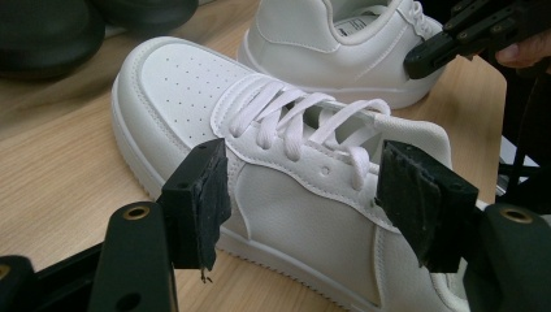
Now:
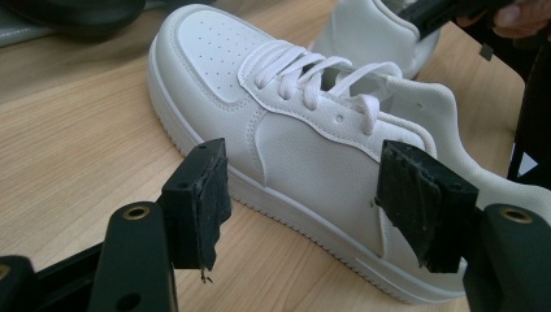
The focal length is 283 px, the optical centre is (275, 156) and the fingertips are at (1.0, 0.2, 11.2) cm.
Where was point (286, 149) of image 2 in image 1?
[269, 203]
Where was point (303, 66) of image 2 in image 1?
[282, 107]
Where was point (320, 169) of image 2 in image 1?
[307, 223]
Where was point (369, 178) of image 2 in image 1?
[360, 234]
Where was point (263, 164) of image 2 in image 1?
[245, 219]
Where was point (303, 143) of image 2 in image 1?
[287, 197]
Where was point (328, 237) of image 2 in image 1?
[321, 286]
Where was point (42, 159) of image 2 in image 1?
out of view
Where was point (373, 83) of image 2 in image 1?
[360, 123]
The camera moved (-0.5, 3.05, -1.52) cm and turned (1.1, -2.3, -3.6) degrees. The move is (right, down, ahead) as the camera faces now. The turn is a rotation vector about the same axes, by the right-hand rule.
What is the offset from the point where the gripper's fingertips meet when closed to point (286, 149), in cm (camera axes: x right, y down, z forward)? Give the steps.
Match in image 1: (269, 203)
Lens distortion: small
Corrected for the turn = (269, 203) rotated by (-1.1, 2.3, 3.6) degrees = (277, 208)
Shift in y = 208 - 149 = 59 px
Pixels from centre = 208 - 156 = 52 px
Depth = (focal length * move down - pixels from centre * move ahead) / shift = (283 * 3.05 - 52 * (-1.52)) / 59 = (863.15 - (-79.04)) / 59 = 942.19 / 59 = 16.0 cm
Right of the camera = (x - centre x) * depth / focal length = (286 - 275) * 16.0 / 283 = 0.6 cm
Down from the camera = (y - centre y) * depth / focal length = (149 - 156) * 16.0 / 283 = -0.4 cm
From the fingertips = (right, down, depth) - fingertips = (0.6, -0.4, 16.0) - (1.0, 0.2, 11.2) = (-0.4, -0.6, 4.8) cm
Is that point where the fingertips would close? no
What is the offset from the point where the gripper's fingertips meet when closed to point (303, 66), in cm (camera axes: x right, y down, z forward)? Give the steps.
Match in image 1: (282, 107)
Lens distortion: small
Corrected for the turn = (282, 107) rotated by (-1.1, 2.3, 3.6) degrees = (296, 113)
Shift in y = 113 - 66 = 47 px
Pixels from centre = 113 - 156 = -43 px
Depth = (focal length * move down - pixels from centre * move ahead) / shift = (283 * 3.05 - (-43) * (-1.52)) / 47 = (863.15 - 65.36) / 47 = 797.79 / 47 = 17.0 cm
Right of the camera = (x - centre x) * depth / focal length = (303 - 275) * 17.0 / 283 = 1.7 cm
Down from the camera = (y - centre y) * depth / focal length = (66 - 156) * 17.0 / 283 = -5.4 cm
From the fingertips = (right, down, depth) - fingertips = (1.7, -5.4, 17.0) - (1.0, 0.2, 11.2) = (0.7, -5.6, 5.8) cm
Is that point where the fingertips would close? no
